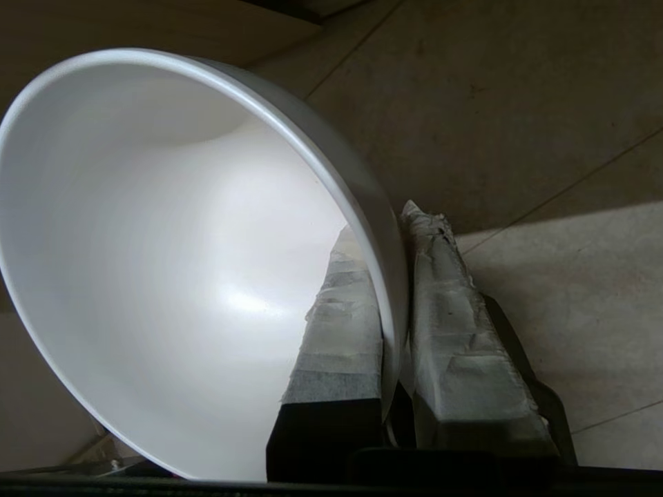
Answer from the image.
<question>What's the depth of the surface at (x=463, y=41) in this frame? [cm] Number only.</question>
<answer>57.6</answer>
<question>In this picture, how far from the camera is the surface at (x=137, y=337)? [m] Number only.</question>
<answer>0.203</answer>
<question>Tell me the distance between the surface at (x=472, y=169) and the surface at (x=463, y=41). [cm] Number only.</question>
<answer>16.9</answer>
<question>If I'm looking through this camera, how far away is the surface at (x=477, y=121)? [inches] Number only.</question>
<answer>23.5</answer>
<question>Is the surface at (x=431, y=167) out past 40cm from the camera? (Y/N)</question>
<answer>Y</answer>
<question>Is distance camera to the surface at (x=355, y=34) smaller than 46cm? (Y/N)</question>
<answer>N</answer>
